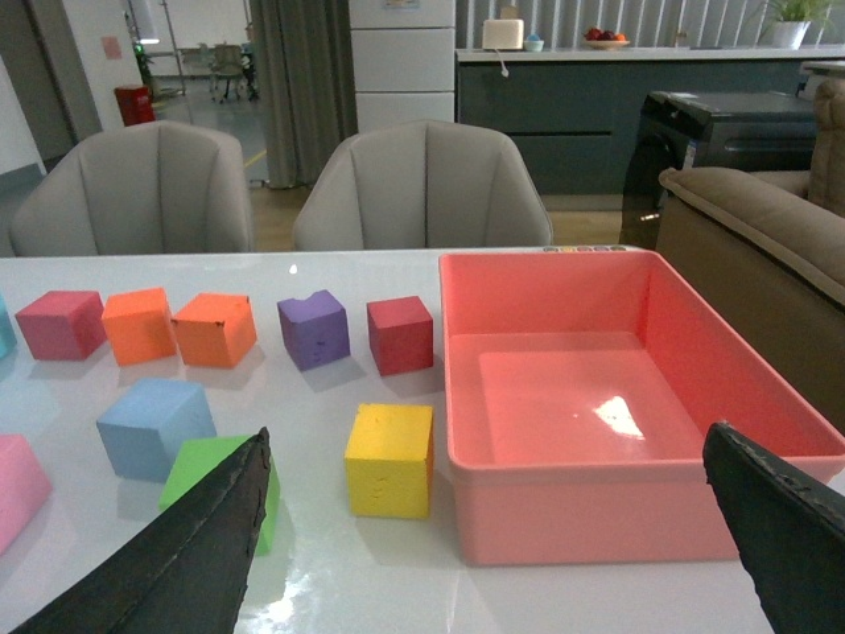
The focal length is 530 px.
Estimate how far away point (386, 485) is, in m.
0.39
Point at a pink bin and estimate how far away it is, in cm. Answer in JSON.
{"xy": [581, 507], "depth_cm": 32.9}
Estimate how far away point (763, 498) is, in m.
0.08
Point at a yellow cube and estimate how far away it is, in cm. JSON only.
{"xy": [390, 460], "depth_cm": 37.3}
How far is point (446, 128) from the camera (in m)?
1.04
